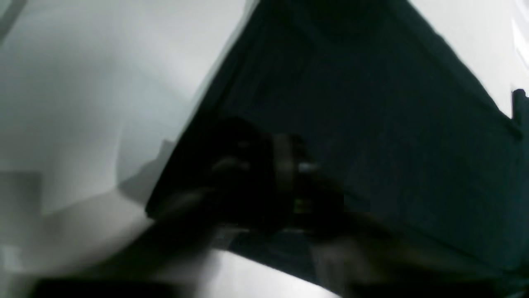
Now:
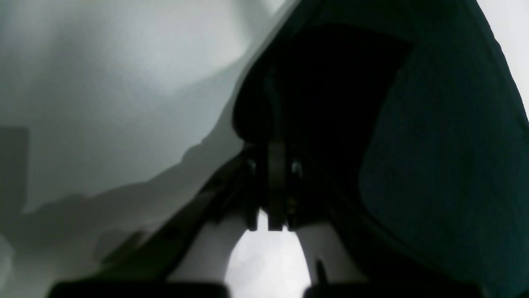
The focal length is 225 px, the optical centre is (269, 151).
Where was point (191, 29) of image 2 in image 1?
[132, 119]
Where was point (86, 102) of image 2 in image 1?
[65, 193]
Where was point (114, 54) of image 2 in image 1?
[78, 155]
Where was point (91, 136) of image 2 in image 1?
[73, 215]
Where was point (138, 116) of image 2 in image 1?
[103, 194]
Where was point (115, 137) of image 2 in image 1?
[90, 212]
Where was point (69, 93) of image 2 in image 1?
[53, 190]
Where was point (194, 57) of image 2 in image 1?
[138, 139]
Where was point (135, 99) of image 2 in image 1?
[99, 182]
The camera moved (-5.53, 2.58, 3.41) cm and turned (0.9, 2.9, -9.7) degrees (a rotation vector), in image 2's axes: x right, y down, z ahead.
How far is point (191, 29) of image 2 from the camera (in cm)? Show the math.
Match in image 1: (132, 119)
Lens distortion: small
With the camera's turn undone = (132, 119) rotated by (-0.9, -2.9, 9.7) degrees = (124, 97)
Disparity in y = 97 − 29 = 68 px
Pixels from centre = 97 − 151 = -54 px
Depth = (focal length × move down − pixels from centre × move ahead) ÷ disparity = (225 × 2.58 − (-54) × 3.41) ÷ 68 = (580.5 − (-184.14)) ÷ 68 = 764.64 ÷ 68 = 11.2 cm
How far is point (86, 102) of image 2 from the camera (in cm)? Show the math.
Match in image 1: (65, 193)
Lens distortion: small
With the camera's turn undone = (65, 193) rotated by (-0.9, -2.9, 9.7) degrees = (38, 161)
Disparity in y = 161 − 102 = 59 px
Pixels from centre = 161 − 151 = 10 px
Depth = (focal length × move down − pixels from centre × move ahead) ÷ disparity = (225 × 2.58 − 10 × 3.41) ÷ 59 = (580.5 − 34.1) ÷ 59 = 546.4 ÷ 59 = 9.3 cm
